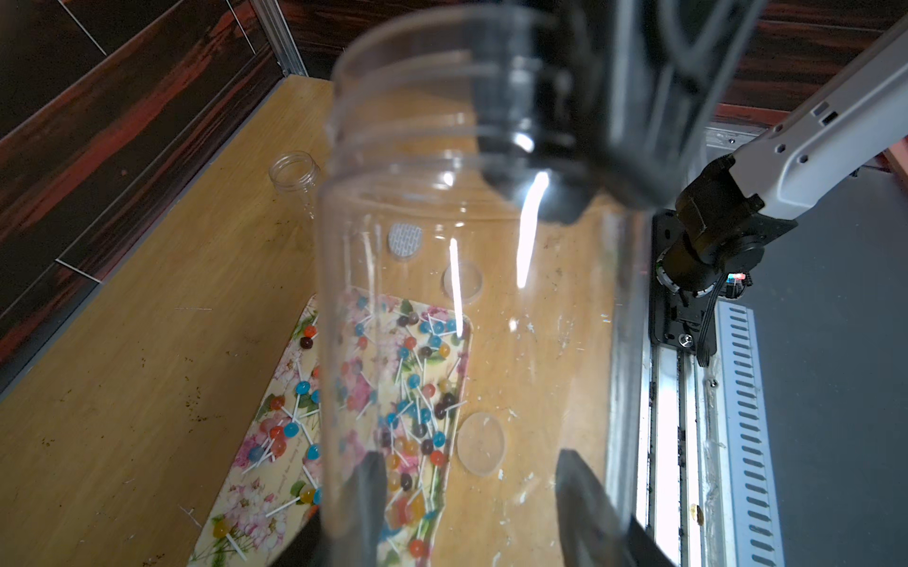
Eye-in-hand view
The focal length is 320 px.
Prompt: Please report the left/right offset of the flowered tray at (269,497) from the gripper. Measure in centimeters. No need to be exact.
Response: 5 centimeters to the left

